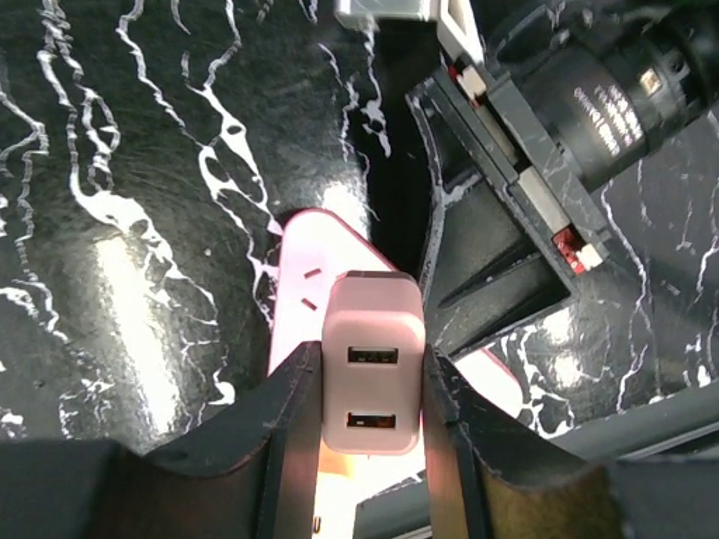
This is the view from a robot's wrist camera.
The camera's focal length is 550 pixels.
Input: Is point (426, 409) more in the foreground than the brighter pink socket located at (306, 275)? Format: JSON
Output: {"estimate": true}
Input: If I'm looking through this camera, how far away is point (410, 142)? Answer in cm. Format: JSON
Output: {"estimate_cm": 27.3}
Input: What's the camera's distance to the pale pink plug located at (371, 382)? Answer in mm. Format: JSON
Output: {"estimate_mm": 137}
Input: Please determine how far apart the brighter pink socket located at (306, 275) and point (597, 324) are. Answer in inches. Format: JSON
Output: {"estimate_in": 6.9}
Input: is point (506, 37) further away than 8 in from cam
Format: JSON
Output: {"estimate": true}
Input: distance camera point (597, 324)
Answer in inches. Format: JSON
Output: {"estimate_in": 12.1}
